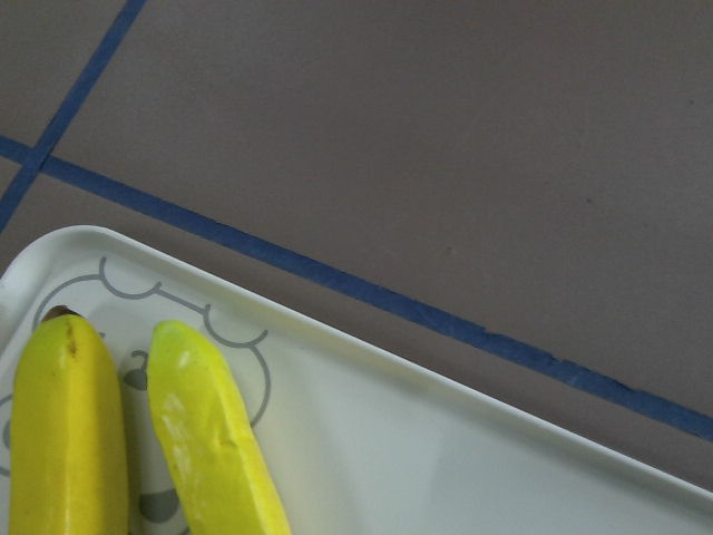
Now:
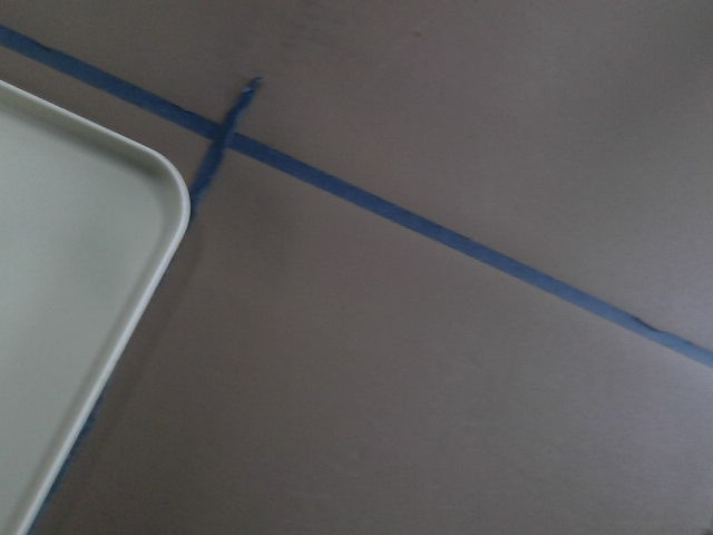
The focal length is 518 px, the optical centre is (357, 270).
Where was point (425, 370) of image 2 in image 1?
out of view
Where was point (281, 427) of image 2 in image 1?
out of view
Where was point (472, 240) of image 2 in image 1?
out of view
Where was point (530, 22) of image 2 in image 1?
out of view
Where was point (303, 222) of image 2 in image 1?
out of view
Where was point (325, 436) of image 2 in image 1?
out of view
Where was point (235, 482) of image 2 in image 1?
out of view
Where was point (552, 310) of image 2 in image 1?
out of view
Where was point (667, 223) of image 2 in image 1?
out of view
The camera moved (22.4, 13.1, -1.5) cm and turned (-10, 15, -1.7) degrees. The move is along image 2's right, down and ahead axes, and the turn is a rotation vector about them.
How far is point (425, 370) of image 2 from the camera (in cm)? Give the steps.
Match in image 1: out of view, so can't triangulate
Estimated depth ≈ 30.5 cm
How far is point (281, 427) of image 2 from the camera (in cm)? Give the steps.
Match in image 1: out of view, so can't triangulate
Estimated depth ≈ 28.2 cm
